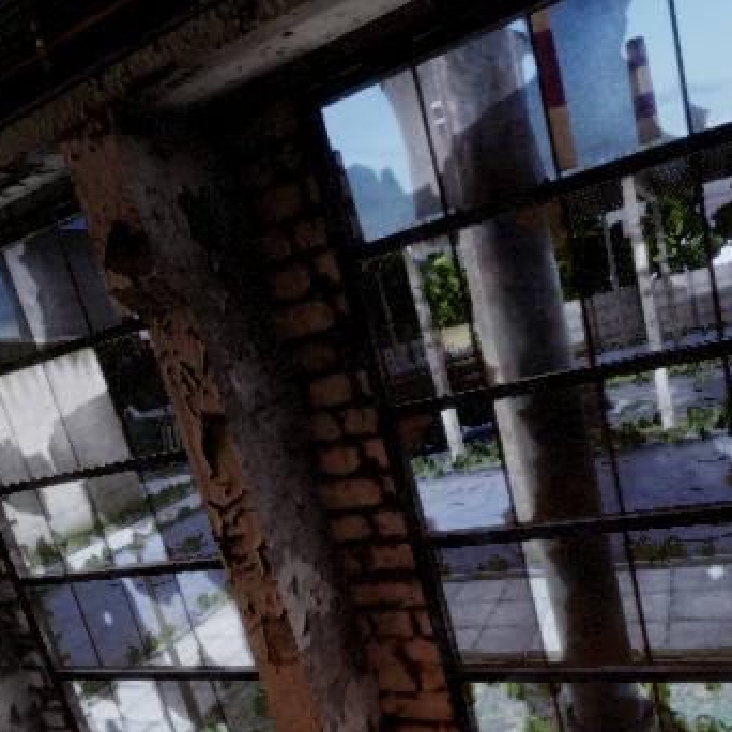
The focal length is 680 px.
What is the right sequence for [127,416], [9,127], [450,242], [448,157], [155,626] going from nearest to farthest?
[9,127]
[448,157]
[155,626]
[450,242]
[127,416]

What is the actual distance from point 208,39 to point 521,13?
5.53 ft

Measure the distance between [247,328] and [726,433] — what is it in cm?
1852

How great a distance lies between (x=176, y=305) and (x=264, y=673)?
252cm

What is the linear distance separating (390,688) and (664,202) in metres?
48.1

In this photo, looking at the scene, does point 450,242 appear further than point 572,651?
Yes

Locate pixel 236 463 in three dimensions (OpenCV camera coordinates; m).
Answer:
(-0.82, 0.64, 4.29)

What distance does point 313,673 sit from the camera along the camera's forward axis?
14.5 ft

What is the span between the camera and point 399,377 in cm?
2666

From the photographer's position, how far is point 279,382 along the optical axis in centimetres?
485

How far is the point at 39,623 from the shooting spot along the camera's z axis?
6.80 metres

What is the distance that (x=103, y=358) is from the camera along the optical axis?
57.0 meters

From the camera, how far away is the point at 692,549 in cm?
1232

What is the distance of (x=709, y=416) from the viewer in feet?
70.0

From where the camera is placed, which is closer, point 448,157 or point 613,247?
point 448,157

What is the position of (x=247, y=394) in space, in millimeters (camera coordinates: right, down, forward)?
(-770, 218, 4495)

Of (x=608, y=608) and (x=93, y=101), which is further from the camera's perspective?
(x=608, y=608)

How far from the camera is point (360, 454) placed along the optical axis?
15.8 ft

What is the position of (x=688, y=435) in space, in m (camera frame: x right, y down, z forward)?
(9.40, 2.13, 19.73)

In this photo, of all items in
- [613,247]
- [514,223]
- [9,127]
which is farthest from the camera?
[613,247]

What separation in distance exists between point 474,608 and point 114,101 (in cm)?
1062

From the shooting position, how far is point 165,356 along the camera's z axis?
14.4 feet

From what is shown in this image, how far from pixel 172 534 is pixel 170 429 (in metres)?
22.3
